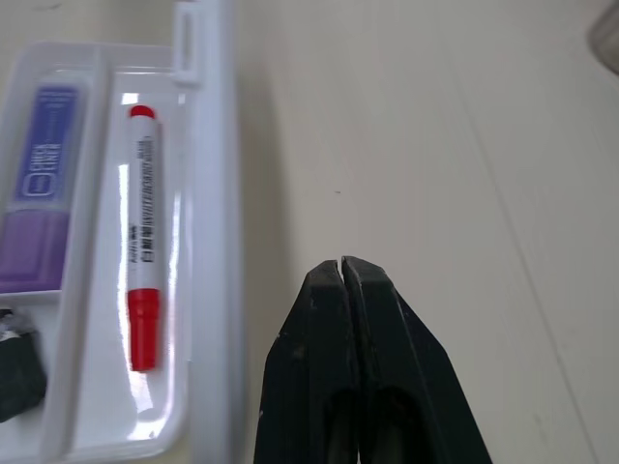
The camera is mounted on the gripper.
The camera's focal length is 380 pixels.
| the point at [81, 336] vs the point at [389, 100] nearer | point at [81, 336] |
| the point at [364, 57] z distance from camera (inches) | 10 |
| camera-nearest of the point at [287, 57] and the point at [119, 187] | point at [119, 187] |
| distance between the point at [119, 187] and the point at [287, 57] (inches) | 5 |
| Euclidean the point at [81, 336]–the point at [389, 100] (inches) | 8 |
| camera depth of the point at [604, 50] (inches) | 12 |
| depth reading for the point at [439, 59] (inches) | 11 |
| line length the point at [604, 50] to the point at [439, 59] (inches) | 6 |
